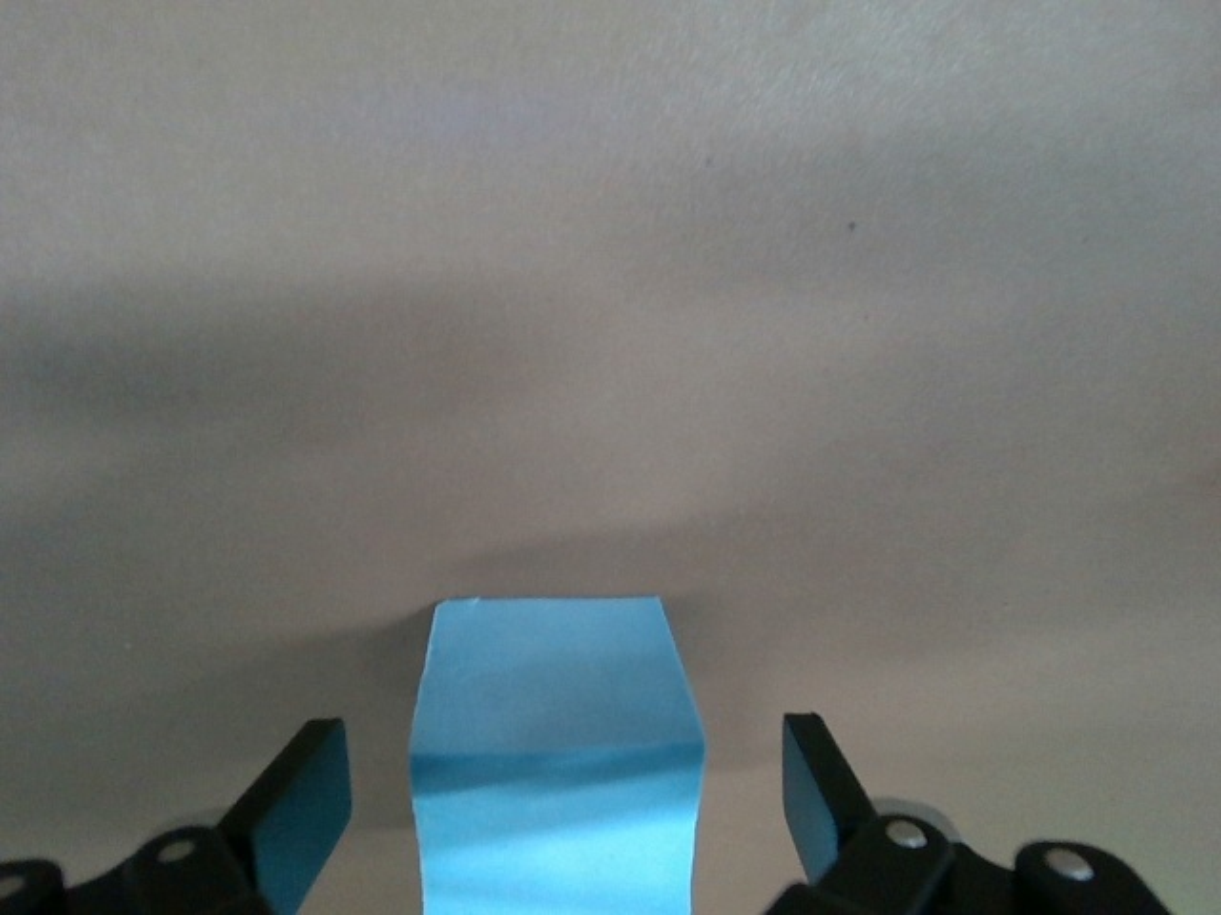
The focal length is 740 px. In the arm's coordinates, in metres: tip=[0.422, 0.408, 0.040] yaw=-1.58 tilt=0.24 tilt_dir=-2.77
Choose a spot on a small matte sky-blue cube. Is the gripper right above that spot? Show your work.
Small matte sky-blue cube: pixel (554, 761)
Going straight down, the gripper lands at: (566, 729)
Offset right in the picture ≈ -0.003 m
Offset up in the picture ≈ 0.008 m, ignoring height (the point only appears below the landing spot because of the viewpoint)
Picture right, in the arm's axes = (cos(yaw), sin(yaw)) = (cos(-1.58), sin(-1.58)) = (-0.009, -1.000)
Picture up, in the arm's axes = (-sin(yaw), cos(yaw)) = (1.000, -0.009)
Move = offset right × picture right + offset up × picture up = -0.003 × (-0.009, -1.000) + 0.008 × (1.000, -0.009) = (0.008, 0.003) m
New position = tip + move = (0.422, 0.408) + (0.008, 0.003) = (0.430, 0.411) m
Distance to move = √(0.008² + 0.003²) = 0.009 m
Lined up (within 0.02 m)? 0.009 < 0.02, so yes
